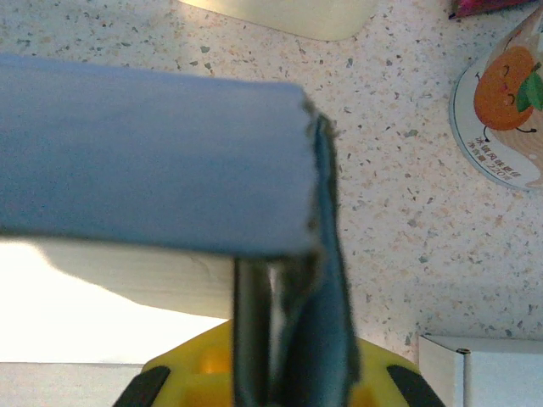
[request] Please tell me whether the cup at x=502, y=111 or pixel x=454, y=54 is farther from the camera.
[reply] pixel x=454, y=54
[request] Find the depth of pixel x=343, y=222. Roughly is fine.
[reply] around 15 centimetres
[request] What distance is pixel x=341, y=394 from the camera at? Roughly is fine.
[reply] around 6 centimetres
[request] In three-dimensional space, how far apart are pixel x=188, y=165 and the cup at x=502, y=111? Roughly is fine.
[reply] around 13 centimetres
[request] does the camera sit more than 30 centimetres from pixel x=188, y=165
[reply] no
